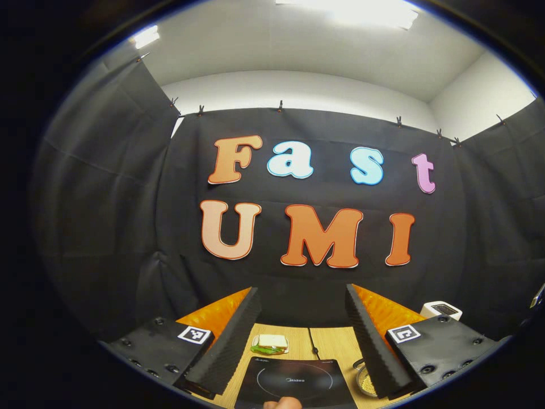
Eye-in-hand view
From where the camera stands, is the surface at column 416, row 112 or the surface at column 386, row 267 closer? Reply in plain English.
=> That would be the surface at column 386, row 267.
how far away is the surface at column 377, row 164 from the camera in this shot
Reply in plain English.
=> I'd estimate 0.842 meters.
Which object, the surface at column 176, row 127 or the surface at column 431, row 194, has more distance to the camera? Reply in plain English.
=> The surface at column 176, row 127.
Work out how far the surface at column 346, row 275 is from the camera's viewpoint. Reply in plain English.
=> Roughly 0.731 meters from the viewpoint.
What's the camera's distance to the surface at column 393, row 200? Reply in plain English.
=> I'd say 0.771 meters.
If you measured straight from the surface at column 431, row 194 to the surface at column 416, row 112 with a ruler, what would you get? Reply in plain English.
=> Just about 1.593 meters.
